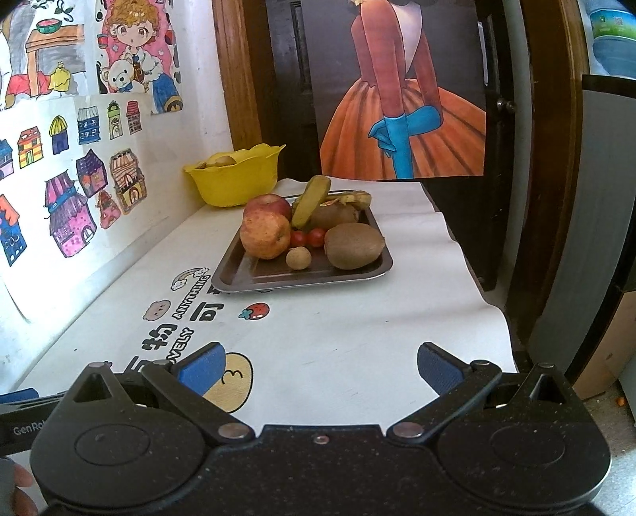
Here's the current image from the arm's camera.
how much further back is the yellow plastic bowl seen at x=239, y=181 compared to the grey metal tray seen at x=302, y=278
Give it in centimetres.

19.7cm

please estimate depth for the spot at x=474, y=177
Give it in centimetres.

95.7cm

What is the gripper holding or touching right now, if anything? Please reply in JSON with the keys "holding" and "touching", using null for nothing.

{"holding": null, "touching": null}

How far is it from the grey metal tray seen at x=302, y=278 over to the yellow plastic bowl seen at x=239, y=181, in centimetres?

30.1cm

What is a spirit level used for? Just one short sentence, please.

It shows whether a surface is perfectly horizontal or vertical.

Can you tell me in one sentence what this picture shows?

A black gripper faces a table with a white covering, where a metal tray of fruit and vegetables sits near a yellow bowl, with colourful drawings on the wall and a large picture of a woman in an orange skirt behind.

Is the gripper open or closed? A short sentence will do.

The gripper is open.

